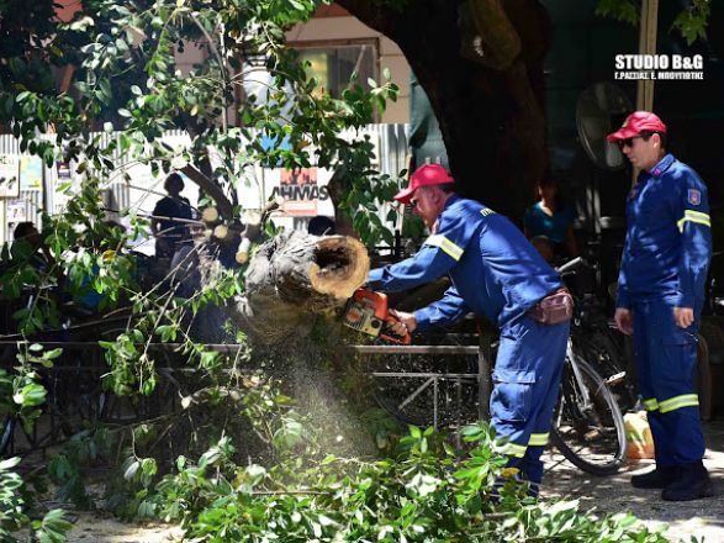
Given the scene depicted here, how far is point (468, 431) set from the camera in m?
8.38

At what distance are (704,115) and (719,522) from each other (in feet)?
35.5

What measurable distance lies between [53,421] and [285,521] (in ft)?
16.0

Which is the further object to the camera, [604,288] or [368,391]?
[604,288]

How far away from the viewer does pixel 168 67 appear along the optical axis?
39.1 feet

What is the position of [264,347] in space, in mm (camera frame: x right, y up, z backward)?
(-506, -394, -11100)

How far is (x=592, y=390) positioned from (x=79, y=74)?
12.0 ft

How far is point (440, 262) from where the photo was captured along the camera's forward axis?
10.1m

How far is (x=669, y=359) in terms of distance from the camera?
11659 mm

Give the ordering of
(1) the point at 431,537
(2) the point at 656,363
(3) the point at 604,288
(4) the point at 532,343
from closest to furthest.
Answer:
(1) the point at 431,537 < (4) the point at 532,343 < (2) the point at 656,363 < (3) the point at 604,288

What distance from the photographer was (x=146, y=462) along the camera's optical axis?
1038cm

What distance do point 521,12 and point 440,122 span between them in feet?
4.00

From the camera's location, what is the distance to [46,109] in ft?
38.5

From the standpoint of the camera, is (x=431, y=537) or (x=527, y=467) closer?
(x=431, y=537)

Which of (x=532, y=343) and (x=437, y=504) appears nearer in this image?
(x=437, y=504)

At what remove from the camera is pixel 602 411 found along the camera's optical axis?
13.1 metres

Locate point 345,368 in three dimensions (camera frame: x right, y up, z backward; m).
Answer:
(-0.08, -0.50, -11.07)

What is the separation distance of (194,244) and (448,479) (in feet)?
14.7

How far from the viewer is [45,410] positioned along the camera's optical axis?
12.5 meters

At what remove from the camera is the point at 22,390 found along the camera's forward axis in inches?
382

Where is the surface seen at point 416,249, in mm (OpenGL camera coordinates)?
(459, 183, -18078)

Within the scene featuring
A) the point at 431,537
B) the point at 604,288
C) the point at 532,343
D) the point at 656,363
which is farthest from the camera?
the point at 604,288

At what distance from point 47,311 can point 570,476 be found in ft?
11.0
